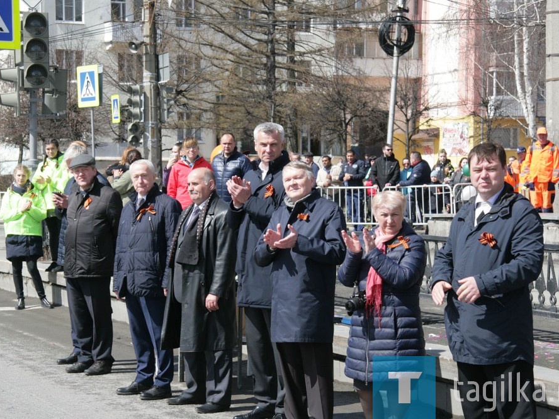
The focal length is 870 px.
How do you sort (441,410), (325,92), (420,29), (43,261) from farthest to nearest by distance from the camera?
1. (420,29)
2. (325,92)
3. (43,261)
4. (441,410)

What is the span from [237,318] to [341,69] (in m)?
29.1

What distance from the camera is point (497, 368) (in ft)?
16.1

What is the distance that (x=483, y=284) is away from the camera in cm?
475

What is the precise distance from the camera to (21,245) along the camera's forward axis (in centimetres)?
1206

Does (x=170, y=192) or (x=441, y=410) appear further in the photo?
(x=170, y=192)

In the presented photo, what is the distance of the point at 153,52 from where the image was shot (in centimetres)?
1773

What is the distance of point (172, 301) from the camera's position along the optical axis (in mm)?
7159

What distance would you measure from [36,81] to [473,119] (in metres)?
33.8

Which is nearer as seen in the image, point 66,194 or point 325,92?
point 66,194

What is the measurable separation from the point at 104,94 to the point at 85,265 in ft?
122

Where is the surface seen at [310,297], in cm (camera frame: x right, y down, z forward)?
(21, 59, 583)

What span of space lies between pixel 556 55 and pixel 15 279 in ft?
30.6

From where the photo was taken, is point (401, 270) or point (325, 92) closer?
point (401, 270)

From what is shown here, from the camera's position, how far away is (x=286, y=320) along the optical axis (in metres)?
5.86

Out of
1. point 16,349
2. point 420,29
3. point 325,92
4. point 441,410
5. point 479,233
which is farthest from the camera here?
point 420,29

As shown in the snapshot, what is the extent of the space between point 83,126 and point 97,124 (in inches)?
27.7

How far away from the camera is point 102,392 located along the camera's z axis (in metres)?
7.46

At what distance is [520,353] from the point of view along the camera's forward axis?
4830 mm

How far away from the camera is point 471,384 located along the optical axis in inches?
199

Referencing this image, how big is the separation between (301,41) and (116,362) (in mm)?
27335

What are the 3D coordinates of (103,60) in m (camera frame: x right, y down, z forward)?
(-9.05, -7.69, 44.55)

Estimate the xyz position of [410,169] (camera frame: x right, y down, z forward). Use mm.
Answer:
(2917, -888, 19270)
